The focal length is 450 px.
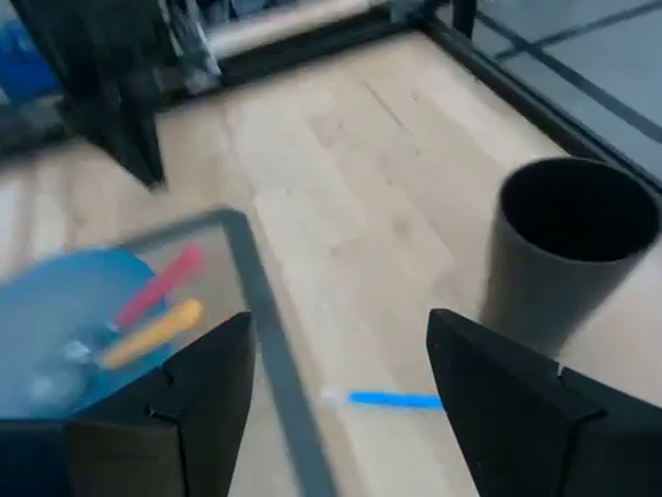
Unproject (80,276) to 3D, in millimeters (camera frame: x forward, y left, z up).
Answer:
(353, 207, -23)

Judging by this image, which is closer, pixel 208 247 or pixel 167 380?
pixel 167 380

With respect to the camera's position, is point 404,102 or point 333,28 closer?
point 404,102

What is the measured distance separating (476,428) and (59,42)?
34.9 centimetres

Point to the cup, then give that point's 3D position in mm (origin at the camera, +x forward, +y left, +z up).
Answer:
(571, 247), at (293, -151, 0)

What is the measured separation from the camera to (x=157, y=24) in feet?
1.010

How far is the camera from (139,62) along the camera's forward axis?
0.318m

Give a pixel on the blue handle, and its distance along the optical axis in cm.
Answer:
(396, 401), 30.9 cm

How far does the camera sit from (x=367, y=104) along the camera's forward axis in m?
0.536

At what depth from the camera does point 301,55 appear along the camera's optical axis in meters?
0.600

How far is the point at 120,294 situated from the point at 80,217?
6.55 inches

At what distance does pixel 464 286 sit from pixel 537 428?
0.306 meters

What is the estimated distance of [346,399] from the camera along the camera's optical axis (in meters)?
0.315

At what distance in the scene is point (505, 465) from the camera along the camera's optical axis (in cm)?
7.6

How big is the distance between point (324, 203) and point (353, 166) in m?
0.059

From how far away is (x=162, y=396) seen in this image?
0.062 metres

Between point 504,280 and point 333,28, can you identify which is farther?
point 333,28

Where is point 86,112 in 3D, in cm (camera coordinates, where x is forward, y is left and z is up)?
(31.8, 18.2, 10.1)

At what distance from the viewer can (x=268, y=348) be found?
34.6 cm
